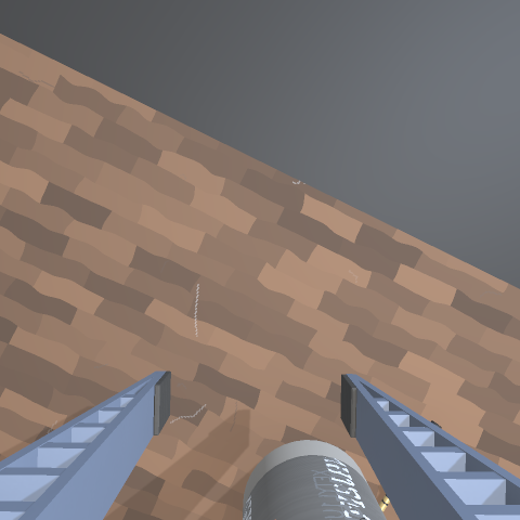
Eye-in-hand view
**Question:** What is the remaining forward travel for the fingers to reach point (447,351)?
(a) 24.7 cm
(b) 11.5 cm
(c) 5.4 cm
(d) 2.5 cm
**Answer:** (c)

**Question:** Homework: in the wrist camera image, how far above or below the gripper axis is point (481,96)?
(a) up 14.0 cm
(b) down 14.0 cm
**Answer:** (a)

**Question:** How much should the claw move across and up or down to aim at point (447,351)?
(a) right 10.3 cm, up 0.3 cm
(b) left 10.3 cm, up 0.3 cm
**Answer:** (a)

**Question:** Give me the range from the camera to point (481,96).
(a) 20.1 cm
(b) 40.1 cm
**Answer:** (a)

**Question:** Please say if point (481,96) is on the left or right of the tool.
(a) right
(b) left
**Answer:** (a)

**Question:** Please tell me how far I should go up or down in the end effector's frame to center on point (274,50).
(a) up 16.2 cm
(b) down 16.2 cm
**Answer:** (a)

**Question:** Ignoring left-right and up-down, how far ahead of the fingers along the gripper's pointing direction is point (274,50)?
(a) 2.8 cm
(b) 1.7 cm
(c) 4.9 cm
(d) 1.0 cm
**Answer:** (c)

